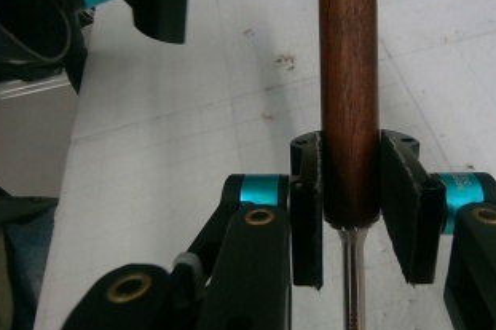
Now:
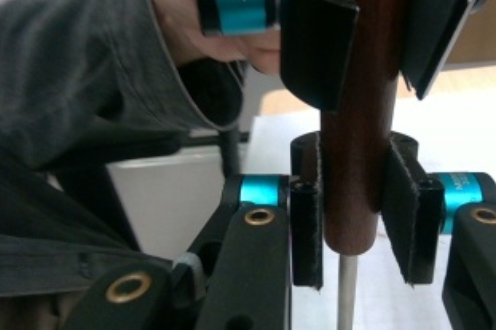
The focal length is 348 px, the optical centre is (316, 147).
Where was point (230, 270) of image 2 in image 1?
on the gripper
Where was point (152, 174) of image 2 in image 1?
[42, 100]
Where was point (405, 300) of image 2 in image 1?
hidden
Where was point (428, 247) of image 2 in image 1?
on the gripper
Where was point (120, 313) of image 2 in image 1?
on the gripper
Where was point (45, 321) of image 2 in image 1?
out of view
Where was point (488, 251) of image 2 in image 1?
on the gripper
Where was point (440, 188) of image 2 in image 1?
on the gripper
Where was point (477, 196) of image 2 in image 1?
on the gripper
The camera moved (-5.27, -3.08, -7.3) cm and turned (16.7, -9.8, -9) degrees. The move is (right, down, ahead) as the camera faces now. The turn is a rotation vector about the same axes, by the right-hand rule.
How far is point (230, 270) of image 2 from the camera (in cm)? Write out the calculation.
In image 1: it moves with the camera, so can't triangulate
Depth by eye ≈ 5.4 cm
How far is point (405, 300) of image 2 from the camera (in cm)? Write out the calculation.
In image 1: hidden, so can't triangulate
Depth by eye ≈ 26.8 cm
